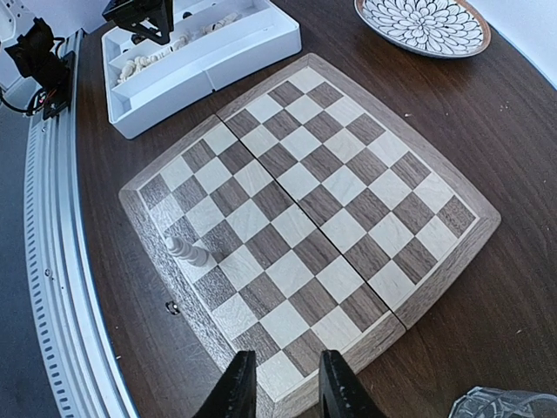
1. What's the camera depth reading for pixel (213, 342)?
22.9 cm
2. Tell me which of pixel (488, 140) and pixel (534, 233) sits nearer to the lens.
pixel (534, 233)
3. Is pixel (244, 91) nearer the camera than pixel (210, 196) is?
no
